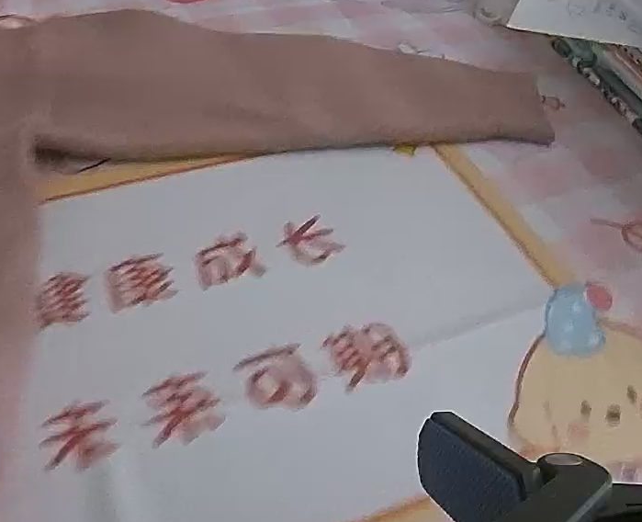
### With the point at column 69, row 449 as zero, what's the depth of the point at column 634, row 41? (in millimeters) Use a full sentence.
The camera's distance to the point at column 634, row 41 is greater than its distance to the point at column 69, row 449 by 162 mm.

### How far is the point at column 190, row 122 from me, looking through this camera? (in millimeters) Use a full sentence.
The distance from the camera to the point at column 190, row 122 is 343 mm.

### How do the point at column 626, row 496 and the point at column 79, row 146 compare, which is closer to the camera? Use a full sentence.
Of the point at column 626, row 496 and the point at column 79, row 146, the shallower in depth is the point at column 626, row 496.

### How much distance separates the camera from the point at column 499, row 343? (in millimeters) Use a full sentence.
Along the camera's viewing axis, the point at column 499, row 343 is 269 mm out.

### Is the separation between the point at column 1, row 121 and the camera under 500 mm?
yes

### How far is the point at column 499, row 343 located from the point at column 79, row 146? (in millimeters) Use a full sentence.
The point at column 499, row 343 and the point at column 79, row 146 are 214 mm apart.

